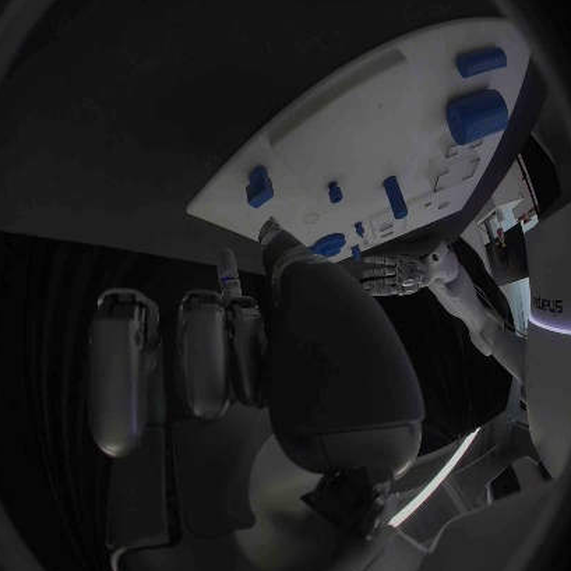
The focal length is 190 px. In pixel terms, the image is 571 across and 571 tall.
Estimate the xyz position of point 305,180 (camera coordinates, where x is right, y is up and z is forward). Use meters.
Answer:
(0.019, 0.079, 0.166)

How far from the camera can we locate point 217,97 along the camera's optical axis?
0.098 m

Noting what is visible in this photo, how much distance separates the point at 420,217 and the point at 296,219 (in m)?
0.261

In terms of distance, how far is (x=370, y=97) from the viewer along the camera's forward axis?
0.097 m

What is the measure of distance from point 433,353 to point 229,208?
129.4cm

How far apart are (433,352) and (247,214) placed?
126.9 cm

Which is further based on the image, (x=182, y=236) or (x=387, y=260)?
(x=387, y=260)

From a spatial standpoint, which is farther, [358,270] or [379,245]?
[358,270]

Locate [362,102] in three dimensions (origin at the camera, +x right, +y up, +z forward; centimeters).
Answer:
(5.5, 10.0, 10.1)

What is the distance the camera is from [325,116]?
0.358 ft

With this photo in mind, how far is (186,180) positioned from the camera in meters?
0.153

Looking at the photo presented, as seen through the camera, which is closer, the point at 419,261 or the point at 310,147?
the point at 310,147

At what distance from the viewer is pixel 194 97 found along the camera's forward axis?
0.092 m

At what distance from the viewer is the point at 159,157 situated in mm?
120

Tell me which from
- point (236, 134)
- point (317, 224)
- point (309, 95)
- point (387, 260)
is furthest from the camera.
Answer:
point (387, 260)

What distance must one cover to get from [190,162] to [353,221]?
0.250 metres

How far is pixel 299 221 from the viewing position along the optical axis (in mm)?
259

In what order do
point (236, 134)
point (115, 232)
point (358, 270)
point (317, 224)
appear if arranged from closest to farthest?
point (236, 134) < point (115, 232) < point (317, 224) < point (358, 270)

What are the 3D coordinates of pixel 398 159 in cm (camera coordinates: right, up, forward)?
(11.7, 10.1, 15.7)

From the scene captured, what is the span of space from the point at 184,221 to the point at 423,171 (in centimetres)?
31.3

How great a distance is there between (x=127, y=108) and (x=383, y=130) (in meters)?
0.192

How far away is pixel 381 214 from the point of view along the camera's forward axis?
27.7cm

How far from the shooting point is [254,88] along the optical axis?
100mm
